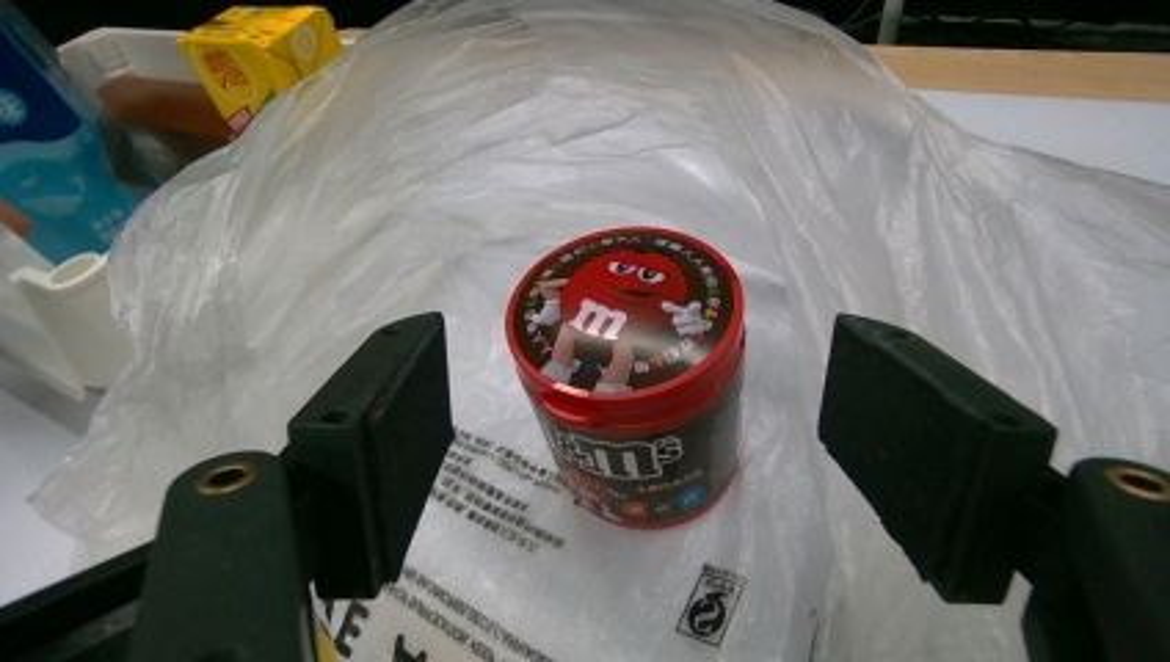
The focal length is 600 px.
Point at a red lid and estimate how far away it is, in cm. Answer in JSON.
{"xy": [627, 302], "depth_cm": 15.9}
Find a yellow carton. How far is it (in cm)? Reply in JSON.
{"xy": [260, 48], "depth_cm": 25.9}
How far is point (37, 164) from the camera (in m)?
0.30
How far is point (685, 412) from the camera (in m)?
0.15
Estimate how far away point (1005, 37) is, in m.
1.57
